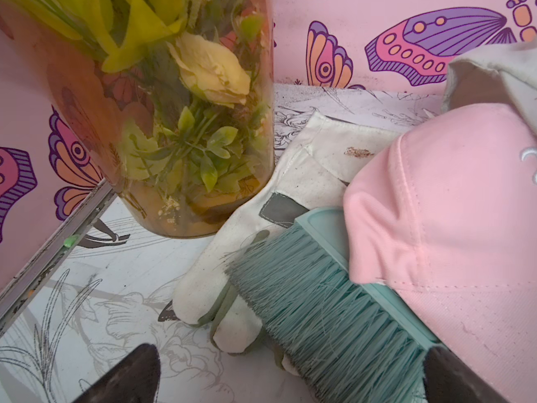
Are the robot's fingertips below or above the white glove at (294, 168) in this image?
Below
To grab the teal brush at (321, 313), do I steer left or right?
Right
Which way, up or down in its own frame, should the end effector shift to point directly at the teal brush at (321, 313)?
Down
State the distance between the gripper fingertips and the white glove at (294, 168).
Approx. 18.9 cm
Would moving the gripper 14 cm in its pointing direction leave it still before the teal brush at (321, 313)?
No
